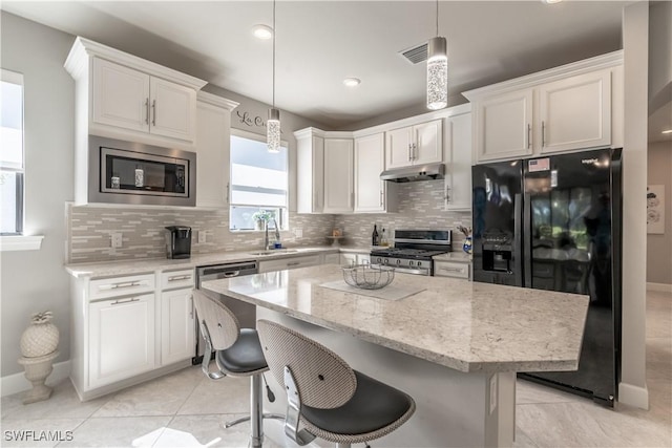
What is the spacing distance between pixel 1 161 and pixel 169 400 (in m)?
2.12

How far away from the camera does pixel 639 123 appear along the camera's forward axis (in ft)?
7.27

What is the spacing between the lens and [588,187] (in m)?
2.29

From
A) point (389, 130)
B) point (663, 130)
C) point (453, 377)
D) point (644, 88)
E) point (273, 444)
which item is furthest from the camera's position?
point (663, 130)

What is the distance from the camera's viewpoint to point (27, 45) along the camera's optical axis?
2426 mm

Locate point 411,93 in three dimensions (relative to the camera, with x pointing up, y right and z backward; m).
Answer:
(1.54, 0.89, -3.79)

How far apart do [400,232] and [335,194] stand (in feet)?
3.32

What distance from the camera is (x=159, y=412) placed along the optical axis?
7.06 ft

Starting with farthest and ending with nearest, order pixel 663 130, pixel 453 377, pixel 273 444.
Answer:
pixel 663 130, pixel 273 444, pixel 453 377

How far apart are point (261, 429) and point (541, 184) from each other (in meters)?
2.54

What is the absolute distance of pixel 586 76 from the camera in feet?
8.11

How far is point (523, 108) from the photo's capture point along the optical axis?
275 cm

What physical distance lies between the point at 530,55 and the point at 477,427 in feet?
10.3

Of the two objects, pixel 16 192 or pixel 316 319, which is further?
pixel 16 192

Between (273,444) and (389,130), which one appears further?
(389,130)

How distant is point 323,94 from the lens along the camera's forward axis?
12.5 feet

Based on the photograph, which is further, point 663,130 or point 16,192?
point 663,130

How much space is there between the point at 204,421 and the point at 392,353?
151 cm

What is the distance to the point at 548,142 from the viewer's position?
104 inches

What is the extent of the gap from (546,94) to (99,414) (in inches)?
160

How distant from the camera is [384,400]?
1.11 metres

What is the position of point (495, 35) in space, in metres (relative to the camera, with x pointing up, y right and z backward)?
(1.53, 1.29, -2.60)

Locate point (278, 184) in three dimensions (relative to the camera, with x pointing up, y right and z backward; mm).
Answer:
(531, -762, -4277)
